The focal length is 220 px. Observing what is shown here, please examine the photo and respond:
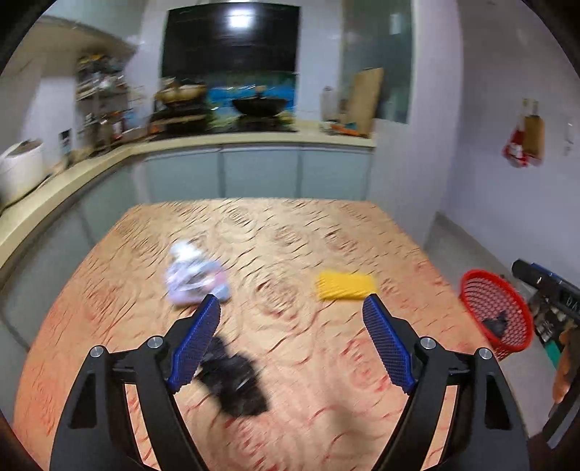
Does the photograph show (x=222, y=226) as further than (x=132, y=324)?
Yes

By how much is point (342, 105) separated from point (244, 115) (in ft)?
2.213

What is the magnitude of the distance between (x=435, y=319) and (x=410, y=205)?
0.840 m

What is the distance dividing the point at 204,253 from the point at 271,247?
11.0 cm

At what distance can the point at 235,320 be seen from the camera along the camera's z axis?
9.54 inches

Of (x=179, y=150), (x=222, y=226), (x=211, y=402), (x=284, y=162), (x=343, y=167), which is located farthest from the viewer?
(x=343, y=167)

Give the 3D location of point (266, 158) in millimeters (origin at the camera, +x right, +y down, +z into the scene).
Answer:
(-103, -370, 958)

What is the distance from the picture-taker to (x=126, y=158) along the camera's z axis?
74.5cm

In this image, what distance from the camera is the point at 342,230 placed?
0.429 metres

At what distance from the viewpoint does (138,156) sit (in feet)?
2.596

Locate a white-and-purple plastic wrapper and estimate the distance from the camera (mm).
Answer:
(194, 281), 249 mm

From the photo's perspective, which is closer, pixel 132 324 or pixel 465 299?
pixel 132 324

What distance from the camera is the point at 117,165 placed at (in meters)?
0.671

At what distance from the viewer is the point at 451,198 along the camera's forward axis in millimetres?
1897

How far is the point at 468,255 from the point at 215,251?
213.3 centimetres

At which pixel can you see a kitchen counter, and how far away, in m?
[225,140], 0.868 m

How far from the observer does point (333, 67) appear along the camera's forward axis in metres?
1.196

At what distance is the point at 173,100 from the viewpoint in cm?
84.9

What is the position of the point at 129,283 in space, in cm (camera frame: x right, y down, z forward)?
(-23.9, 6.4, 26.8)

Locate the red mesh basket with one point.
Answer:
(495,313)

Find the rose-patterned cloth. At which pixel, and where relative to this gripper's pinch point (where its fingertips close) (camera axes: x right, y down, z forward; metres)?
(290, 239), offset (0.002, -0.037, 0.260)
